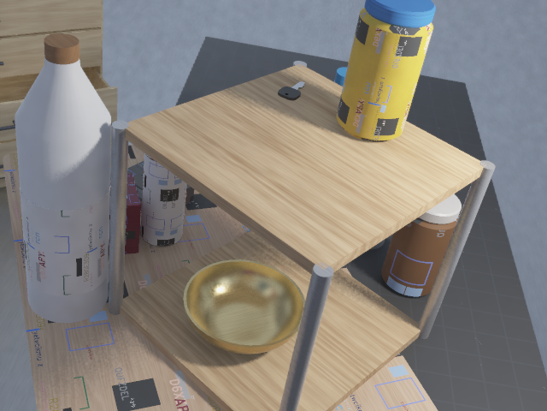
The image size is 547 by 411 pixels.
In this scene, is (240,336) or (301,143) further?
(240,336)

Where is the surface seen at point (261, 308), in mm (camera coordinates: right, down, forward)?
(-13, 118, 826)

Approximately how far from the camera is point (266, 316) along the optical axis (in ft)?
2.682

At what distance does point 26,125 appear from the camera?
653 millimetres

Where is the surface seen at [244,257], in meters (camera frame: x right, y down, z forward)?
(-0.037, 0.065, 0.900)

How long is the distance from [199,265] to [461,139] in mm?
597

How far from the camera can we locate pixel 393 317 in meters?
0.853

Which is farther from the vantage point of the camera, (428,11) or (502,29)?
(502,29)

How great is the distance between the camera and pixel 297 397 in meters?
0.625

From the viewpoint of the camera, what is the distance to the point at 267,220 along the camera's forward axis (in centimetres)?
58.6

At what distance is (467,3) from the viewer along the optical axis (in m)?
4.530

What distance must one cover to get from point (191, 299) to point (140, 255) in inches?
5.05

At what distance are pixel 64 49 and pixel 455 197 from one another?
479 mm

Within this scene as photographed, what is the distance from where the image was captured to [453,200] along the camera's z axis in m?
0.853

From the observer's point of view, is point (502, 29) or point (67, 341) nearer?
point (67, 341)

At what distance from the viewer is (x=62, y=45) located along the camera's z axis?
63.0 centimetres

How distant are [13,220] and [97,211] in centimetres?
24.3
